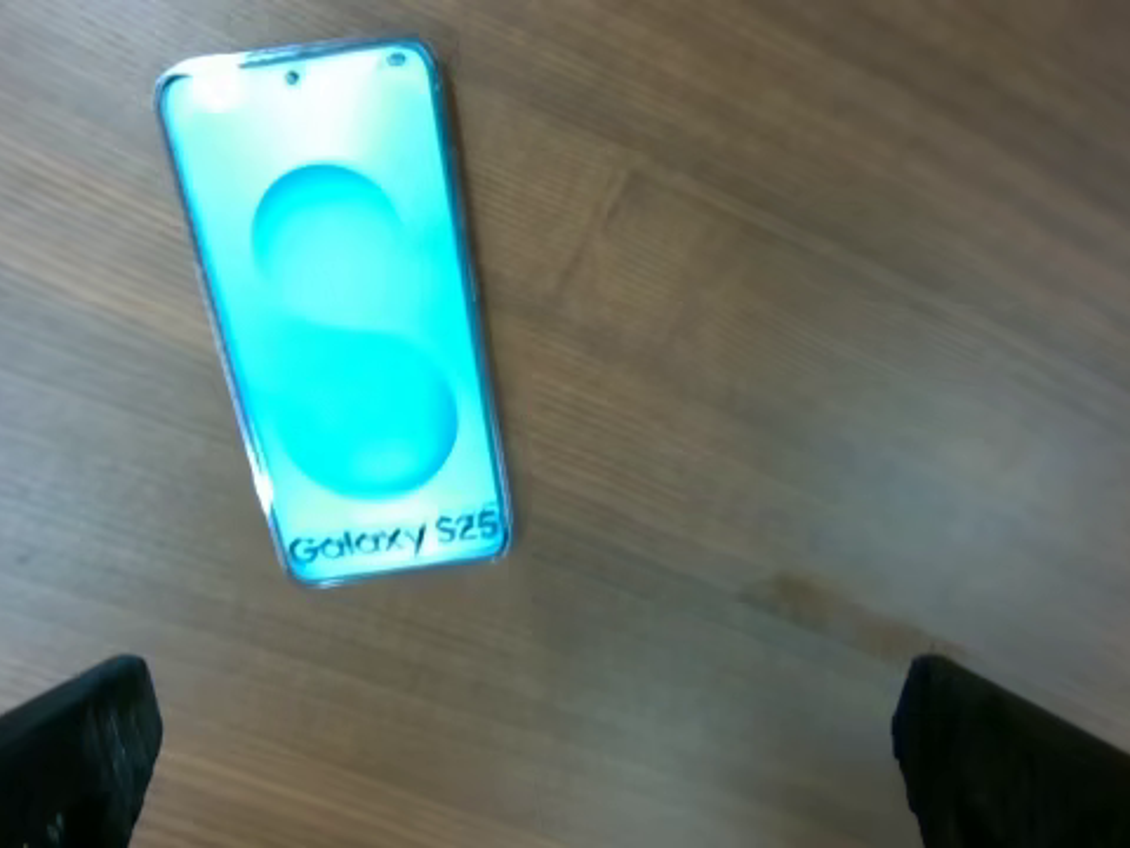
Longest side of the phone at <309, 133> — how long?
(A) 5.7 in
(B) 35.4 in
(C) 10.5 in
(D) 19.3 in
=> A
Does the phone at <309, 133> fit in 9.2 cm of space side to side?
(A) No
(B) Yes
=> B
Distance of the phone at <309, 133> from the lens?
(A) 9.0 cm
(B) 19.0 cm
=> B
